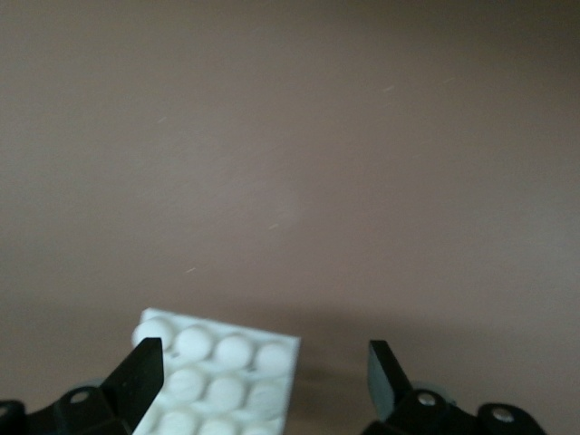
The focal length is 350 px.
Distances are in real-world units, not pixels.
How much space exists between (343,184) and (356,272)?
76mm

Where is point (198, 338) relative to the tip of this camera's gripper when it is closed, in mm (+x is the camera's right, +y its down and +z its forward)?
(-47, 14, 51)

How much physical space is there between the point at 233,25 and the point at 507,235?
0.306 metres

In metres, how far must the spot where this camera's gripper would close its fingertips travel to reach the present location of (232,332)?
0.068

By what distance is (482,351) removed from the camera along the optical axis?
0.943 feet

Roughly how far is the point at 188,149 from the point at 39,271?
0.164 metres

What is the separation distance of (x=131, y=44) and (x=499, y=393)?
1.441 ft

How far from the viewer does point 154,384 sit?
0.465 feet

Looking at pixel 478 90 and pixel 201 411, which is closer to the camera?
pixel 201 411

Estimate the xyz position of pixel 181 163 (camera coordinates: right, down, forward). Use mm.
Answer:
(-97, -48, 306)

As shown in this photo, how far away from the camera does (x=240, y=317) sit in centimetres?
29.3

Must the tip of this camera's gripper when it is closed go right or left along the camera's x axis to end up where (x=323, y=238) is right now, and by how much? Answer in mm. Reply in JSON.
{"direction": "right", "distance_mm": 37}

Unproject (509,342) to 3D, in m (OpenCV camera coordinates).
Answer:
(0.180, 0.102, 0.288)

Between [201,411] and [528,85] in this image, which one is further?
[528,85]

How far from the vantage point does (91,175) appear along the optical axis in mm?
306

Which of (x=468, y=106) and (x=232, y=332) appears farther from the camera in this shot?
(x=468, y=106)

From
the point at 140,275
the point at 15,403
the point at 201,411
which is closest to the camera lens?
the point at 15,403

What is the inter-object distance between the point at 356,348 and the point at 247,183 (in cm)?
16.7

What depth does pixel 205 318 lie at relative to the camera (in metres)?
0.293

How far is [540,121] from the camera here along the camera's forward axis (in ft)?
1.010

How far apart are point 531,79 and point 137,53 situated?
35.7 cm

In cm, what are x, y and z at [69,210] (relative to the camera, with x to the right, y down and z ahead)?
(-19.4, -0.7, 30.3)

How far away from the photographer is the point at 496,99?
0.310 meters

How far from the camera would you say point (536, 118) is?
12.13 inches

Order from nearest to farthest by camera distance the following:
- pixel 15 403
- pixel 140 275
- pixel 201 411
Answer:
pixel 15 403, pixel 201 411, pixel 140 275

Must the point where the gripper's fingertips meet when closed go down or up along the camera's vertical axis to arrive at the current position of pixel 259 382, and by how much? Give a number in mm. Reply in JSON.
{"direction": "down", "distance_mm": 41}

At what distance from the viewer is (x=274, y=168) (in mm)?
306
